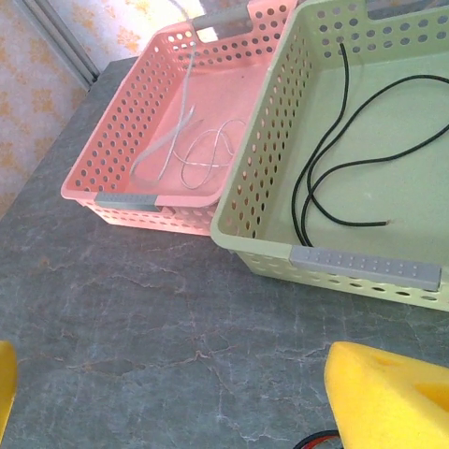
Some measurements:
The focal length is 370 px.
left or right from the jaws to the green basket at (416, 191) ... Right.
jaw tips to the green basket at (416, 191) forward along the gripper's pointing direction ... 21.1 cm.
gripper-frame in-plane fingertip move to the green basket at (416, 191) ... 20.2 cm right, 3.6 cm down.
